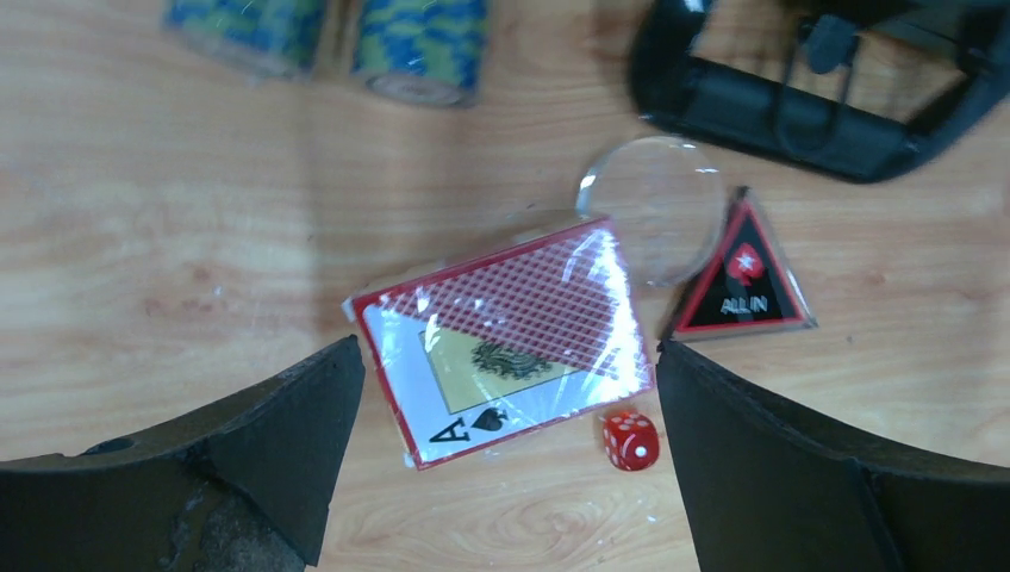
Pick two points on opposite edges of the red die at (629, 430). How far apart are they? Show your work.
Physical size: about 2.4 cm
Edges: (627, 409), (634, 469)
Apparent size = sqrt((634 - 627)^2 + (469 - 409)^2) = 60 px
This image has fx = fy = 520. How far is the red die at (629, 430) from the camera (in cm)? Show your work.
Depth = focal length * physical size / apparent size = 520 * 2.4 / 60 = 20.8 cm
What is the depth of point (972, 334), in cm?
24.7
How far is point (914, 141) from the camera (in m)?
0.194
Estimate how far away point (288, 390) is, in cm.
10.1
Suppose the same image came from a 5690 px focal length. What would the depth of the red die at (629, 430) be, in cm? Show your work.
Depth = focal length * physical size / apparent size = 5690 * 2.4 / 60 = 227.6 cm
